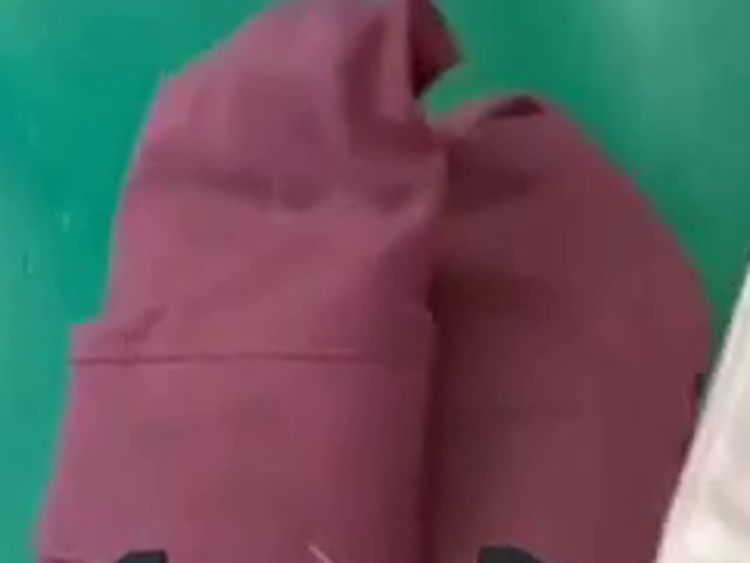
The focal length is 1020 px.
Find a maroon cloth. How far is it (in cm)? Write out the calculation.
Position in the image: (396, 343)
Edge pixels: (113, 273), (684, 448)
Span in pixels = √((684 - 113)² + (448 - 273)²) = 597 px
True span ≈ 11.9 cm
Distance = focal length · true span / span in pixels = 1020 · 11.9 / 597 = 20.3 cm
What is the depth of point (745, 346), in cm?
19.1
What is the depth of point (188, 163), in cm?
21.2
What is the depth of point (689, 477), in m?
0.183
